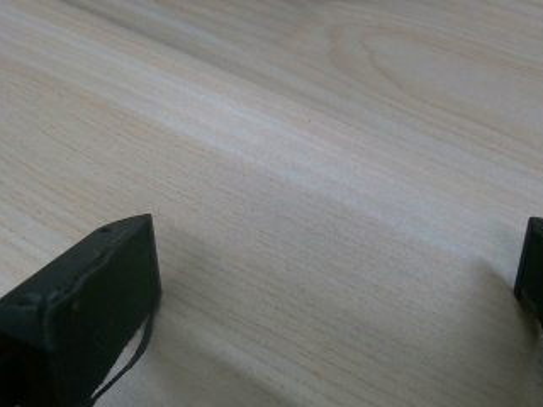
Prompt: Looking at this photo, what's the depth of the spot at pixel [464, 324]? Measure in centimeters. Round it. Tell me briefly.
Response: The depth of the spot at pixel [464, 324] is 9 cm.

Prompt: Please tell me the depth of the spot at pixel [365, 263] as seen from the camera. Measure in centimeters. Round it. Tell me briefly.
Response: Along the camera's viewing axis, the spot at pixel [365, 263] is 10 cm out.

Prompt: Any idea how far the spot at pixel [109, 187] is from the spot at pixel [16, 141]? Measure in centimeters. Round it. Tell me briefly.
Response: Between the spot at pixel [109, 187] and the spot at pixel [16, 141], the distance is 4 cm.

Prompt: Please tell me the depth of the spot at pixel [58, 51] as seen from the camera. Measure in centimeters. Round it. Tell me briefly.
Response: The camera sees the spot at pixel [58, 51] at a depth of 15 cm.

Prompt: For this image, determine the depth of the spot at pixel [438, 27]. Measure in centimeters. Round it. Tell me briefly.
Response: The camera sees the spot at pixel [438, 27] at a depth of 14 cm.

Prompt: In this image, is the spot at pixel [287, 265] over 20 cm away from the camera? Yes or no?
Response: no

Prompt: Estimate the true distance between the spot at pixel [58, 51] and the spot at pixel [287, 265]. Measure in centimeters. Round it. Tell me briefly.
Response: From the spot at pixel [58, 51] to the spot at pixel [287, 265] it is 12 cm.

